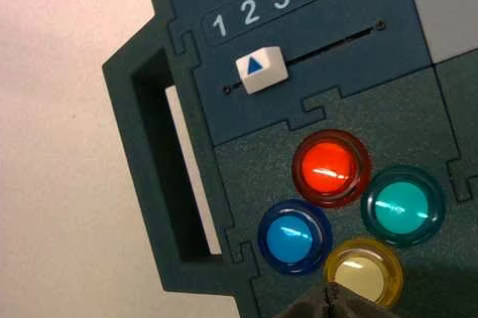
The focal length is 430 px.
### Is the box at (180, 275) nearer the camera than the yellow button at (365, 271), or is it the reverse? Format: JSON
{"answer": "yellow button"}

### The white slider at (262, 67) width? Measure in mm. Format: JSON
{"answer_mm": 19}

### The blue button at (294, 237) is how far from the camera? Measure in mm. Format: JSON
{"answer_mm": 177}

